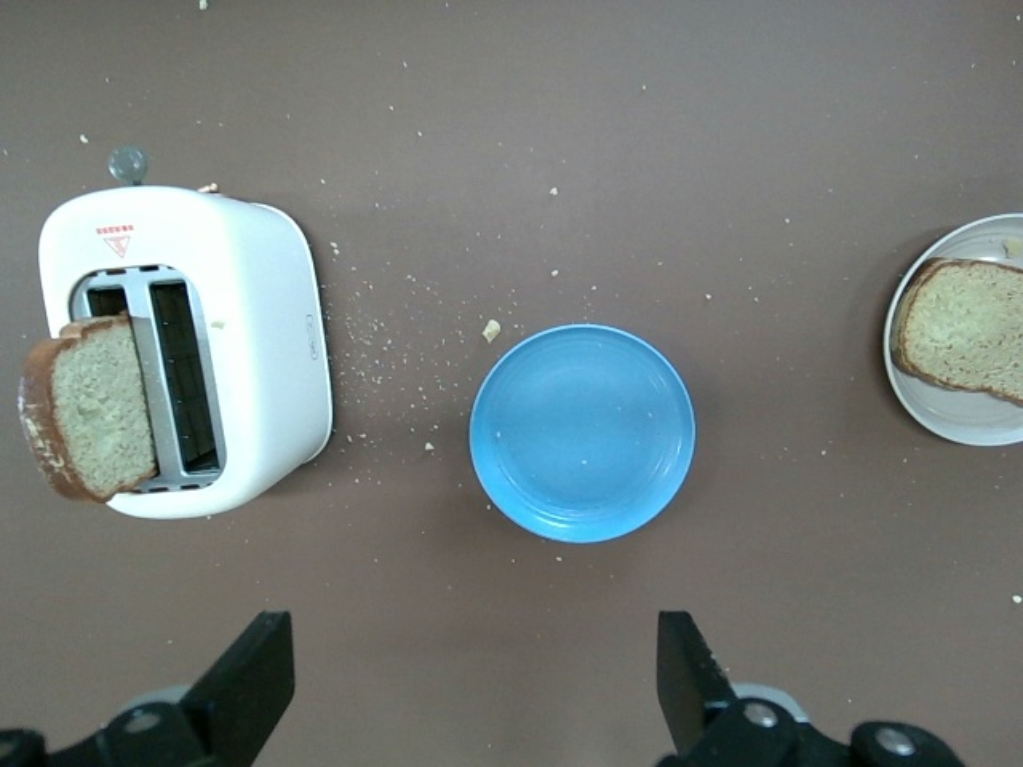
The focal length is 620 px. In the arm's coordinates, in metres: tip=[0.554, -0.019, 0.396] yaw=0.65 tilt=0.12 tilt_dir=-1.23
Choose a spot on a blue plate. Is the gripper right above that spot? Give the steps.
Blue plate: pixel (581, 424)
Where the gripper would land: (521, 373)
Gap right in the picture ≈ 0.053 m
Gap up in the picture ≈ -0.049 m
Picture right, in the arm's axes = (cos(yaw), sin(yaw)) = (cos(0.65), sin(0.65)) = (0.796, 0.605)
Picture up, in the arm's axes = (-sin(yaw), cos(yaw)) = (-0.605, 0.796)
Move = gap right * picture right + gap up * picture up = 0.053 * (0.796, 0.605) + (-0.049) * (-0.605, 0.796) = (0.072, -0.007) m
Target = tip + move = (0.554, -0.019) + (0.072, -0.007) = (0.626, -0.026) m
Length of the move = sqrt(0.072^2 + (-0.007)^2) = 0.072 m
Lined up (within 0.02 m)? 0.072 >= 0.02, so no
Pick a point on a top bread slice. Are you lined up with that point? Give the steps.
Top bread slice: pixel (83, 411)
Where the gripper would land: (521, 373)
Gap right in the picture ≈ -0.248 m
Gap up in the picture ≈ 0.015 m, ignoring height (the point only appears below the landing spot because of the viewpoint)
Picture right, in the arm's axes = (cos(yaw), sin(yaw)) = (cos(0.65), sin(0.65)) = (0.796, 0.605)
Picture up, in the arm's axes = (-sin(yaw), cos(yaw)) = (-0.605, 0.796)
Move = gap right * picture right + gap up * picture up = -0.248 * (0.796, 0.605) + 0.015 * (-0.605, 0.796) = (-0.206, -0.138) m
Target = tip + move = (0.554, -0.019) + (-0.206, -0.138) = (0.348, -0.157) m
Length of the move = sqrt((-0.206)^2 + (-0.138)^2) = 0.248 m
Lined up (within 0.02 m)? 0.248 >= 0.02, so no
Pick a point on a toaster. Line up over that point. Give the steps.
Toaster: pixel (211, 275)
Where the gripper would land: (521, 373)
Gap right in the picture ≈ -0.191 m
Gap up in the picture ≈ 0.090 m
Picture right, in the arm's axes = (cos(yaw), sin(yaw)) = (cos(0.65), sin(0.65)) = (0.796, 0.605)
Picture up, in the arm's axes = (-sin(yaw), cos(yaw)) = (-0.605, 0.796)
Move = gap right * picture right + gap up * picture up = -0.191 * (0.796, 0.605) + 0.090 * (-0.605, 0.796) = (-0.206, -0.044) m
Target = tip + move = (0.554, -0.019) + (-0.206, -0.044) = (0.348, -0.063) m
Length of the move = sqrt((-0.206)^2 + (-0.044)^2) = 0.211 m
Lined up before the move (within 0.02 m)? 0.211 >= 0.02, so no
